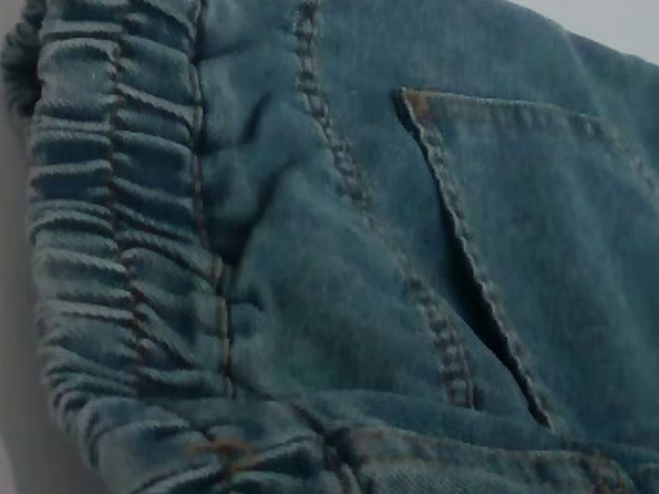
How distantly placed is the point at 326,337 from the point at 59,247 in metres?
0.063

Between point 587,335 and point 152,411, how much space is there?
157mm

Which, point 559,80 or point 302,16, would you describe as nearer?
point 302,16

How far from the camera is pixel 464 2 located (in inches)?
14.83

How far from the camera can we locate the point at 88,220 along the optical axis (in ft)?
0.748

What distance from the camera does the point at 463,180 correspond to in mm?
328

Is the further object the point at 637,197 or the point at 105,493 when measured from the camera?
the point at 637,197

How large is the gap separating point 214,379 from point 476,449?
5.5cm

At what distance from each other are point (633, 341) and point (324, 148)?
113mm

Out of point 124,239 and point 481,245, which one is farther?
point 481,245

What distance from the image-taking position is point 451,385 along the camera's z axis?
27.2 cm

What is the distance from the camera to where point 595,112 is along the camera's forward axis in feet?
1.313

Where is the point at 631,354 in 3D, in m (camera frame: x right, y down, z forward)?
(0.086, 0.031, 0.336)

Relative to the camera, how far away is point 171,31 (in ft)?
0.885

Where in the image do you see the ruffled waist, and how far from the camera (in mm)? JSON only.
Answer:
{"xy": [124, 286], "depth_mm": 225}

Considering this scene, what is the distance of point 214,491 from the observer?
0.667 ft

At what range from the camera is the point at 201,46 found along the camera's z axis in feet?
0.924

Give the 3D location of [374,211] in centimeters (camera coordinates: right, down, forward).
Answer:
(1.1, -0.9, 29.3)
